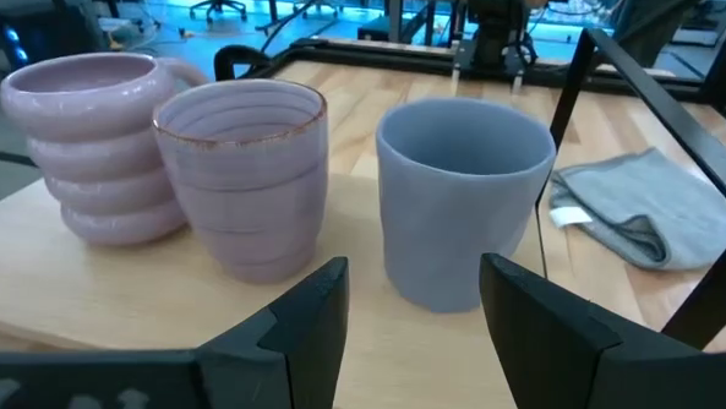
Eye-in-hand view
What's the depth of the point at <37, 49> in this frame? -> 269.6 centimeters.
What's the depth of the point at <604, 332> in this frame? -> 6.2 centimeters.
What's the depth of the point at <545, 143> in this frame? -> 19.6 centimeters.
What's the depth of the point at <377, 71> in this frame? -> 74.2 centimeters.
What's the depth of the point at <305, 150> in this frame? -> 20.5 centimeters.
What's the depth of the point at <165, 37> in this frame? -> 382.8 centimeters.
